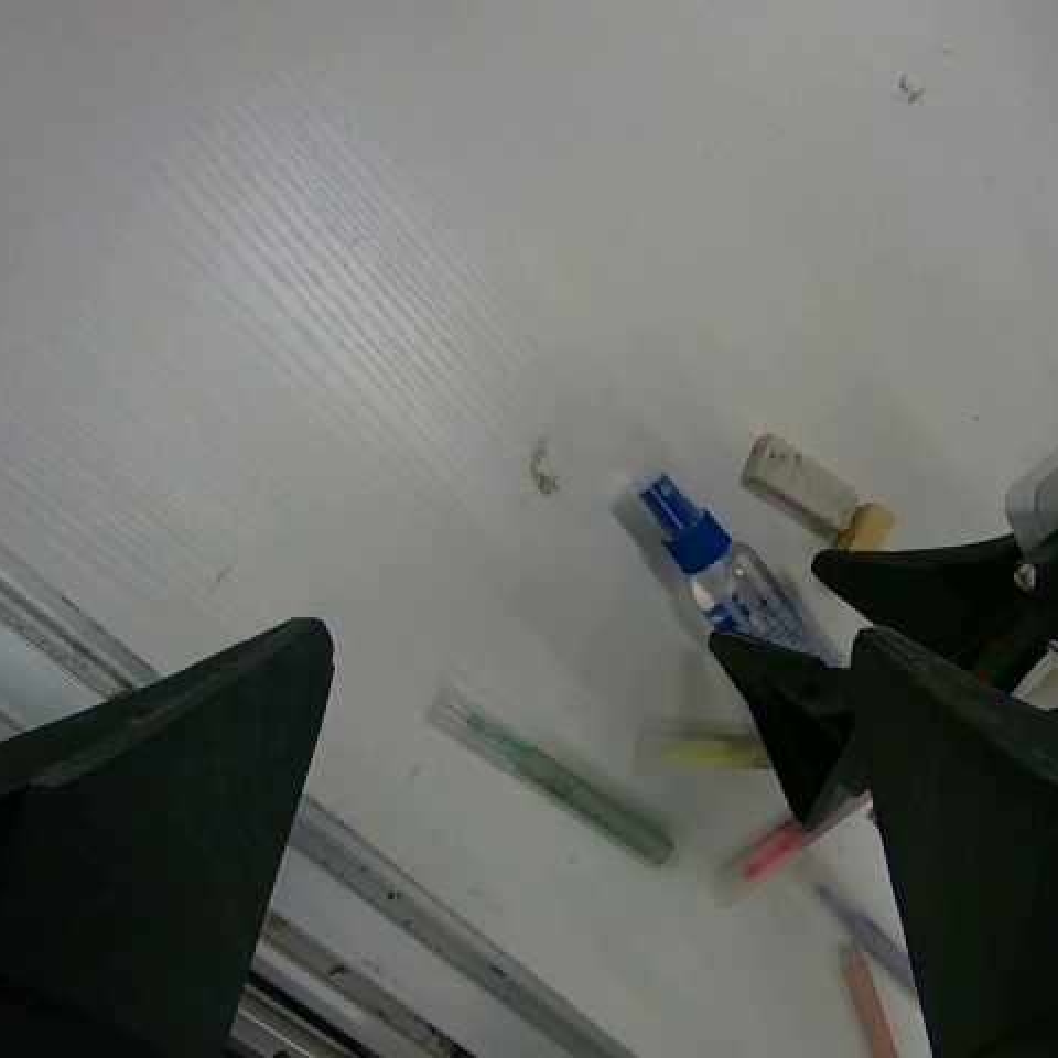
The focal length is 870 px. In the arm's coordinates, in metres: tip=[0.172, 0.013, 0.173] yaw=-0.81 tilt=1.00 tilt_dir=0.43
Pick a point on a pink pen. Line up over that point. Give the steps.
Pink pen: pixel (774, 849)
Going straight down, the gripper lands at: (384, 605)
Offset right in the picture ≈ 0.165 m
Offset up in the picture ≈ -0.106 m
Picture right, in the arm's axes = (cos(yaw), sin(yaw)) = (cos(-0.81), sin(-0.81)) = (0.689, -0.724)
Picture up, in the arm's axes = (-sin(yaw), cos(yaw)) = (0.724, 0.689)
Move = offset right × picture right + offset up × picture up = 0.165 × (0.689, -0.724) + (-0.106) × (0.724, 0.689) = (0.037, -0.192) m
Target = tip + move = (0.172, 0.013) + (0.037, -0.192) = (0.209, -0.179) m
Length of the move = √(0.037² + (-0.192)²) = 0.196 m
Lined up to begin with (within 0.02 m)? 0.196 ≥ 0.02, so no
